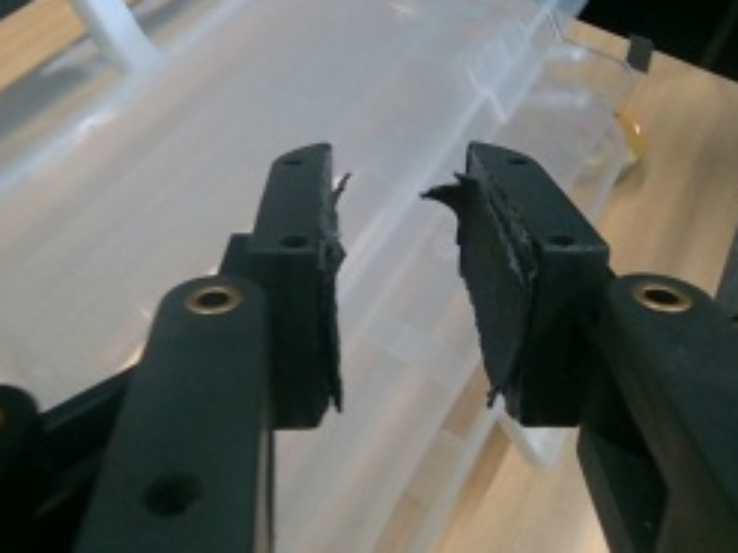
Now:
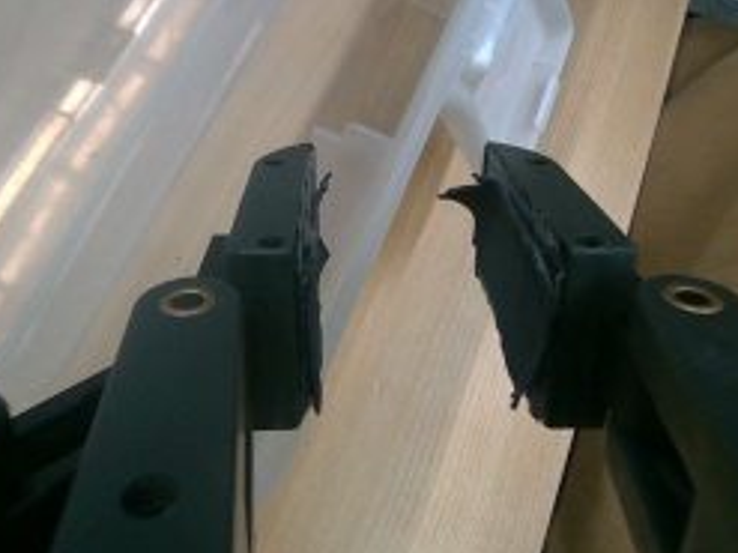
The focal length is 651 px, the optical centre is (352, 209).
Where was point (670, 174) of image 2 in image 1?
hidden
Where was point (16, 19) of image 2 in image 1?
hidden
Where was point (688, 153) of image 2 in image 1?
hidden
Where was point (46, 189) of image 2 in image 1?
hidden
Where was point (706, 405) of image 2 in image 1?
on the gripper
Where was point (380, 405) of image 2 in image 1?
out of view
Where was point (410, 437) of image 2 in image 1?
out of view
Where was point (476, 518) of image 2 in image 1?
out of view
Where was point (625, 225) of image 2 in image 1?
hidden
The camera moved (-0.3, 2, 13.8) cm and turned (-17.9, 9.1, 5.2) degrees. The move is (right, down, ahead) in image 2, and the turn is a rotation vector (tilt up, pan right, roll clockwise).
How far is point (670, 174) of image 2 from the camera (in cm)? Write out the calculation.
In image 1: hidden, so can't triangulate
Estimated depth ≈ 27.6 cm
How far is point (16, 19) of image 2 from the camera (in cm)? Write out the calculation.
In image 1: hidden, so can't triangulate
Estimated depth ≈ 24.6 cm
